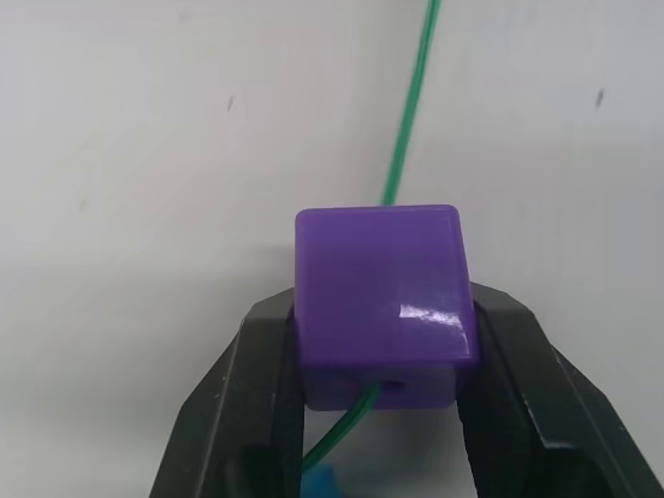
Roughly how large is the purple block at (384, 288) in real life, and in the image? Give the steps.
Actual size ≈ 3.8 cm
Opposite edges: (382, 207), (389, 406)
Size in the image = √((389 − 382)² + (406 − 207)²) = 199 px
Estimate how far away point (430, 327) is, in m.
0.07
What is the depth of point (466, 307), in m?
0.08
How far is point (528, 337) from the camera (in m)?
0.07
